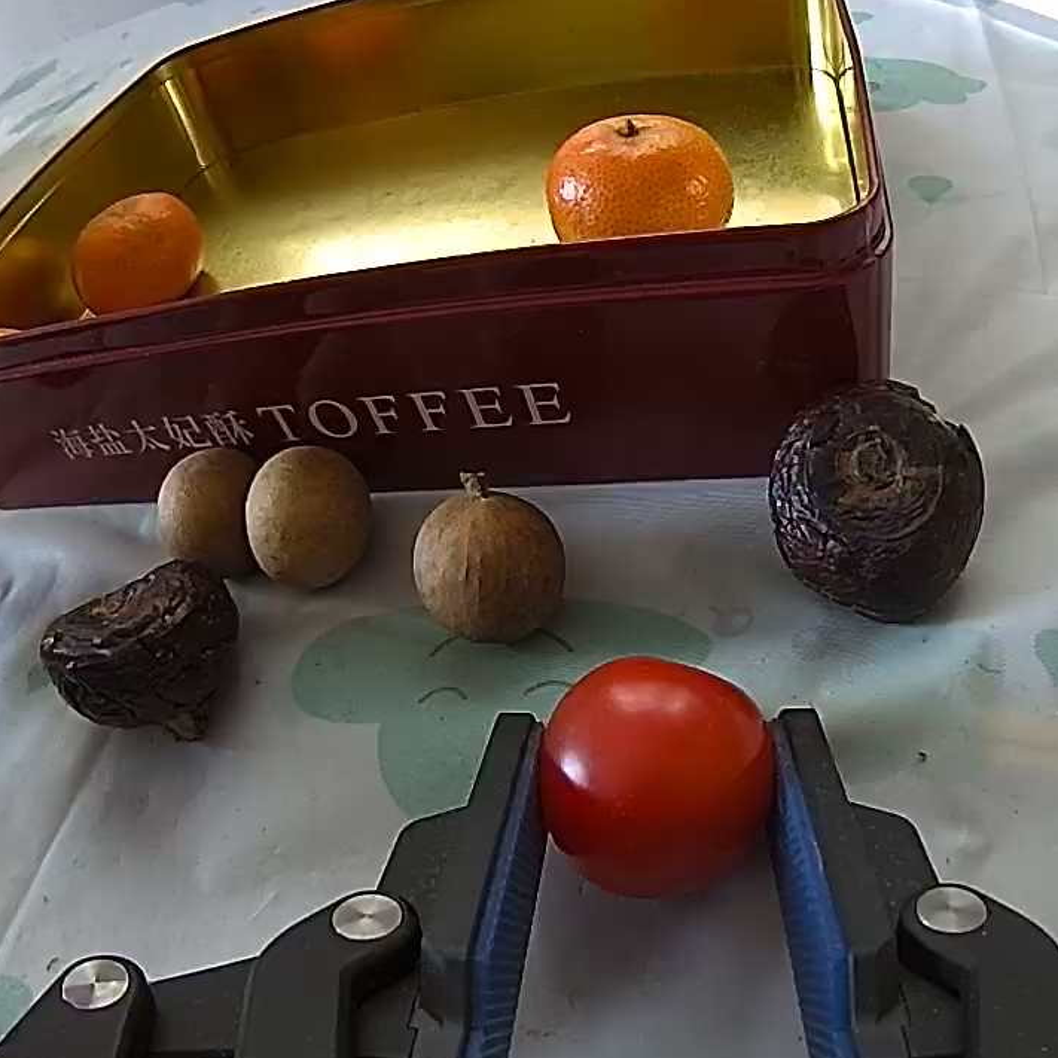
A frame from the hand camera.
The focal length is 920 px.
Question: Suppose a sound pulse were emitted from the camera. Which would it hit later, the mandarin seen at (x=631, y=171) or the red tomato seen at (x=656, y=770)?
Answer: the mandarin

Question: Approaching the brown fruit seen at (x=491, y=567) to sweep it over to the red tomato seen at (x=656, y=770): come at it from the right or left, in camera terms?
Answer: left

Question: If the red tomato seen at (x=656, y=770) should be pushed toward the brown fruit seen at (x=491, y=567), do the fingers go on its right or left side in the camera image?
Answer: right

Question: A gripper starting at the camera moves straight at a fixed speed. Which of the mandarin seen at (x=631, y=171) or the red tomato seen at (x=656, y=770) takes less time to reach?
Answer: the red tomato

